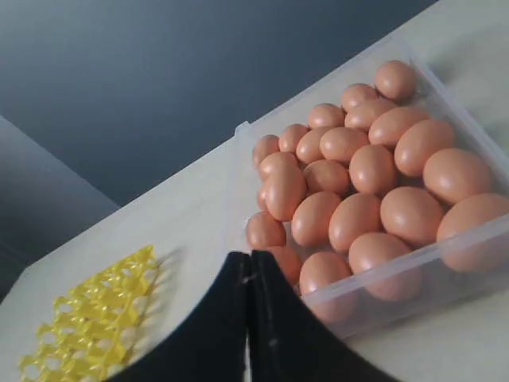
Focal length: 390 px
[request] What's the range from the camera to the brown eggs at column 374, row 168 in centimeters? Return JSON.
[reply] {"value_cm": 34.7}
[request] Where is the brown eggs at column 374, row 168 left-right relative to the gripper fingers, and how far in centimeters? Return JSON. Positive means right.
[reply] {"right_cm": 11.0}
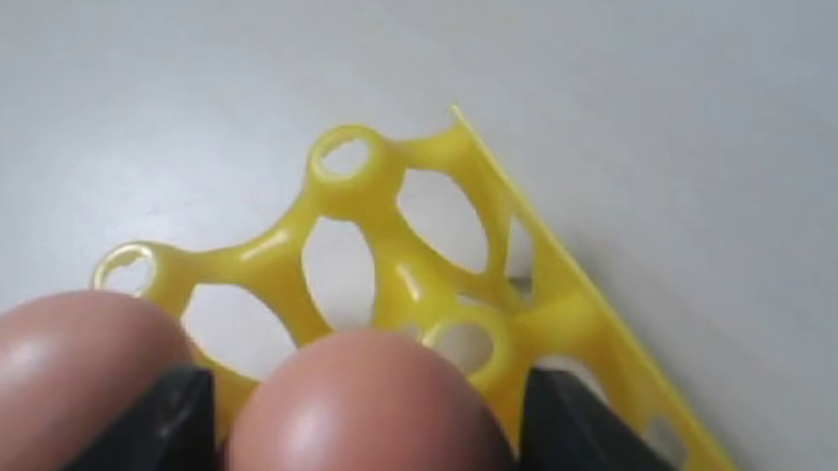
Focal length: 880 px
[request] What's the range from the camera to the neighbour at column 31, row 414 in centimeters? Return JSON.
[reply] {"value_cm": 13.2}
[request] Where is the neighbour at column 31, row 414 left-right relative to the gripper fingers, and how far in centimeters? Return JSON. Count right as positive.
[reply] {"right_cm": -5.1}
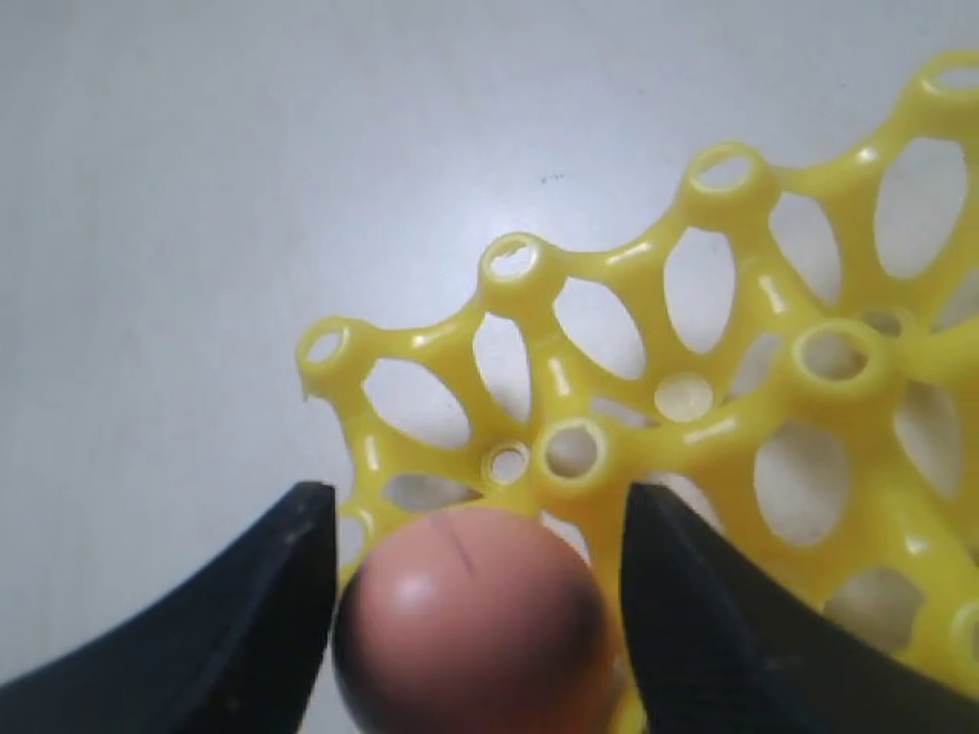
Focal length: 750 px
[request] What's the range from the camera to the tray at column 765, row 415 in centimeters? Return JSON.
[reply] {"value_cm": 14.2}
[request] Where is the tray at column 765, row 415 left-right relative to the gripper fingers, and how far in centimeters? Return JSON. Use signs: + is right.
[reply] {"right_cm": 5.3}
